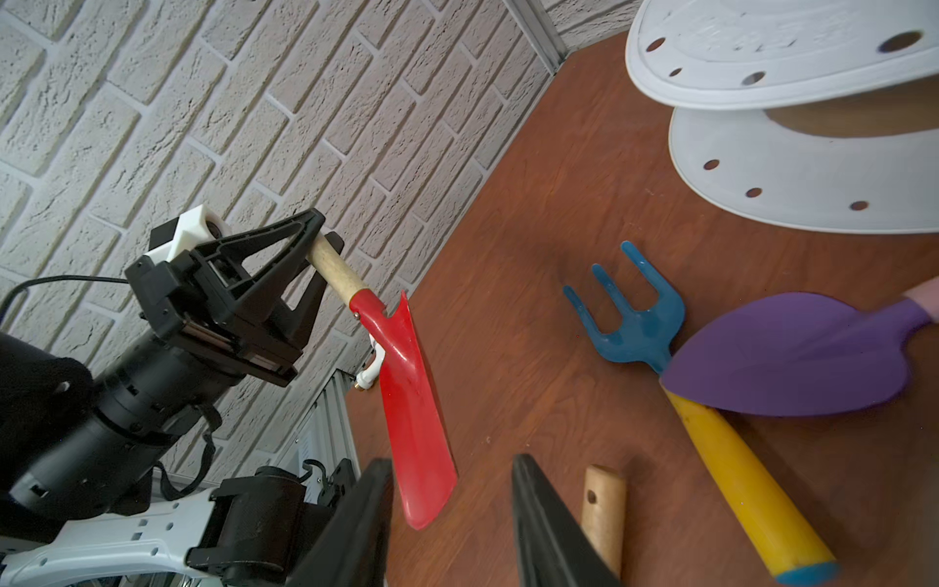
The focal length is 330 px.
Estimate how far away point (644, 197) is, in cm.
31.1
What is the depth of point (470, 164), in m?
0.656
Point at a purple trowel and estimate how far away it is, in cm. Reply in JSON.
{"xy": [797, 355], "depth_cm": 18.1}
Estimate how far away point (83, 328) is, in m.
0.479
